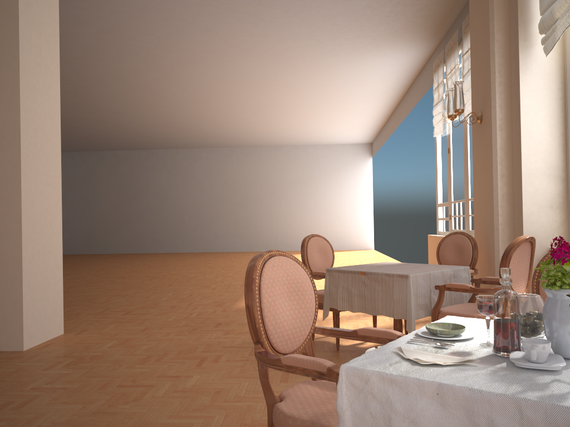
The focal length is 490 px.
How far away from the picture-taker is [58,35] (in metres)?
4.81

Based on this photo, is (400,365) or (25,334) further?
(25,334)

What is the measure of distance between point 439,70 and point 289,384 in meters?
6.19

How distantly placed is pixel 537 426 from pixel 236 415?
6.52ft

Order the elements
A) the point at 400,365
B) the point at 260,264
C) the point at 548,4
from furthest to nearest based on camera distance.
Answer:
the point at 548,4 → the point at 260,264 → the point at 400,365

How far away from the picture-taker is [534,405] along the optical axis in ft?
3.13

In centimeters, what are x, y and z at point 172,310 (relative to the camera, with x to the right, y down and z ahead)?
(-137, 111, 601)

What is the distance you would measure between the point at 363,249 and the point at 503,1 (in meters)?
14.7

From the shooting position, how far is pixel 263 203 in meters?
18.8

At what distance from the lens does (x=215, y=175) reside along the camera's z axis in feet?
61.9

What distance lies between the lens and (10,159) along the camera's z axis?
418 centimetres

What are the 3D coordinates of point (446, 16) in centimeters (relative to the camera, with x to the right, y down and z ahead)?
(235, -295, 719)

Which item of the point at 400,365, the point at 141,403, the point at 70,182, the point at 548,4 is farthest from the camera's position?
the point at 70,182

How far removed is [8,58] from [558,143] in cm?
459

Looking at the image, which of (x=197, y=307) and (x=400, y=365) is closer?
(x=400, y=365)

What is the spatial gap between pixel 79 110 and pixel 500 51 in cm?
1095

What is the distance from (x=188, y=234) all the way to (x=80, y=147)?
5.08 m

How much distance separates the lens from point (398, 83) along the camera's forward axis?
34.8 ft

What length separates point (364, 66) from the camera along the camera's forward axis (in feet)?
30.8

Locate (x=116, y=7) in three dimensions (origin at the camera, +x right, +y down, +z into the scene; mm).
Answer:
(-2282, -2867, 6668)

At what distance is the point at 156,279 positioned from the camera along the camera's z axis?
9580 mm

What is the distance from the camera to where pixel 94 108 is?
12.3m

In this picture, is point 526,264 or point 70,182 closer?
point 526,264
